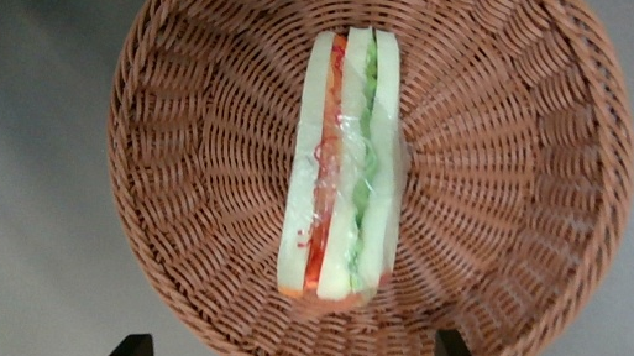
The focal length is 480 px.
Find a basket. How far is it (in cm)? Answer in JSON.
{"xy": [518, 126], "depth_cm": 28.3}
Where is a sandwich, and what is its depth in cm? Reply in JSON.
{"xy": [342, 169], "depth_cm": 22.2}
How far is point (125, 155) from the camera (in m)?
0.284
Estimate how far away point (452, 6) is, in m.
0.274
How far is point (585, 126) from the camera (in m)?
0.248
